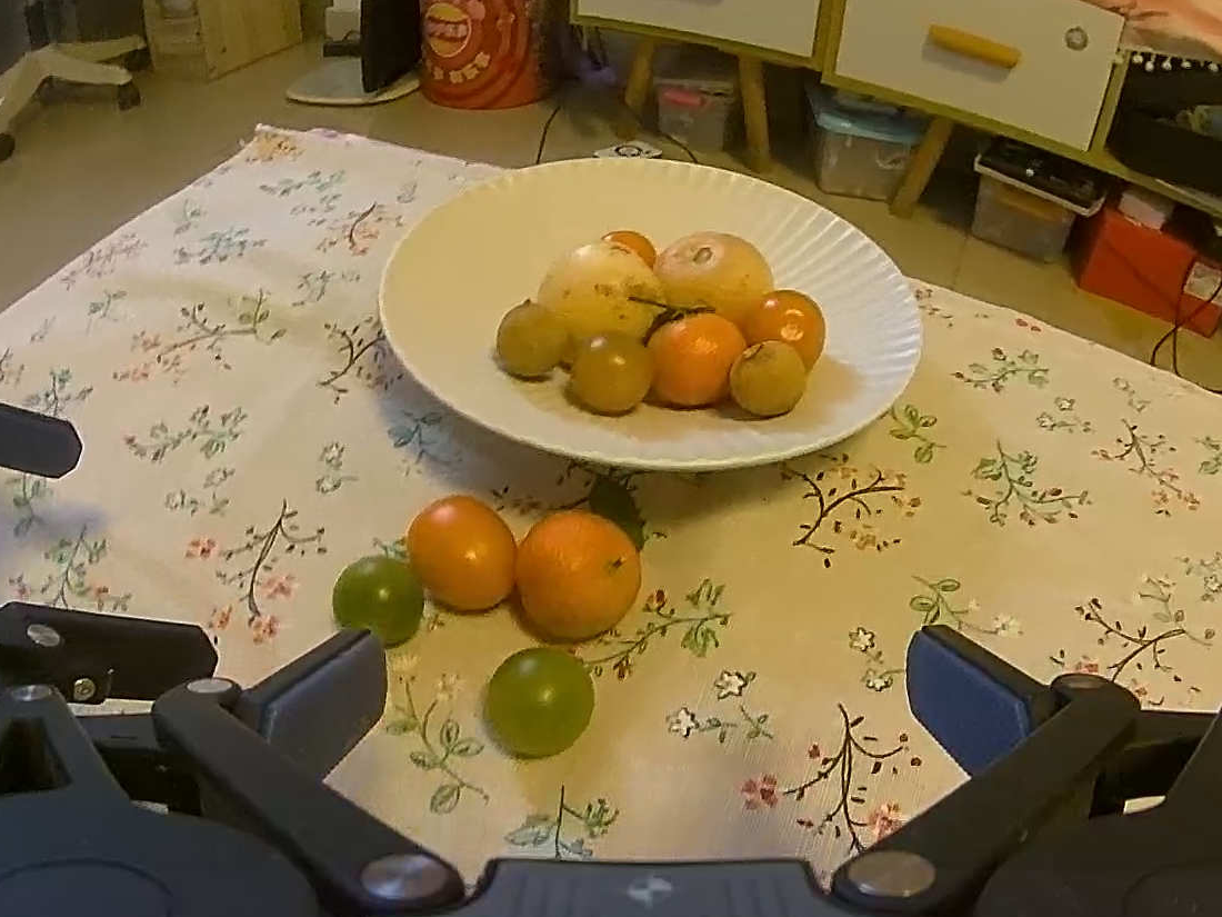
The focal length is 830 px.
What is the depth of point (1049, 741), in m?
0.07
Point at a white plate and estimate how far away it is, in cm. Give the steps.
Location: (877, 367)
Opposite edges: (379, 316), (920, 316)
Apparent size = 920 - 379 = 541 px
Physical size ≈ 20.5 cm
Depth = focal length × physical size / apparent size = 830 × 20.5 / 541 = 31.5 cm
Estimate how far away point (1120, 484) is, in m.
0.30
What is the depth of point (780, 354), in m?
0.27
